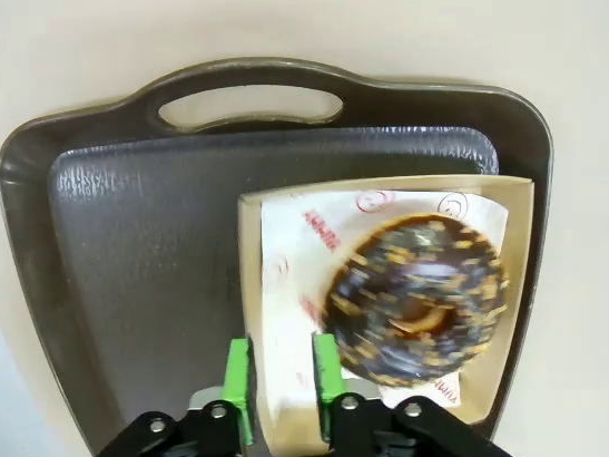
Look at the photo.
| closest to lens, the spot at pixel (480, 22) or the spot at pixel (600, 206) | The spot at pixel (480, 22) |
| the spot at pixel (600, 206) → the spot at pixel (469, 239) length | 11.3 centimeters |
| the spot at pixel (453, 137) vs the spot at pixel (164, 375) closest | The spot at pixel (453, 137) |
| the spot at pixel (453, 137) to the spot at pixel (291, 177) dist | 8.3 centimeters |
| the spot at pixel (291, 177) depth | 19.6 centimeters |
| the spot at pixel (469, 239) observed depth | 16.7 centimeters |
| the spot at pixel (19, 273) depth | 19.2 centimeters |
